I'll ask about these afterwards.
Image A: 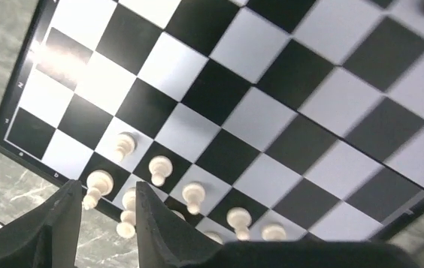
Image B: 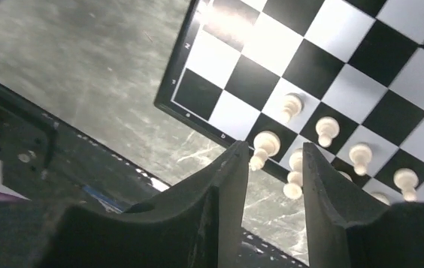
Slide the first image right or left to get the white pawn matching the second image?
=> Right
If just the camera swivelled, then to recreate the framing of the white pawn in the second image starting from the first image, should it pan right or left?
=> Left
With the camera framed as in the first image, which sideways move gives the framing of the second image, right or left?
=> Left
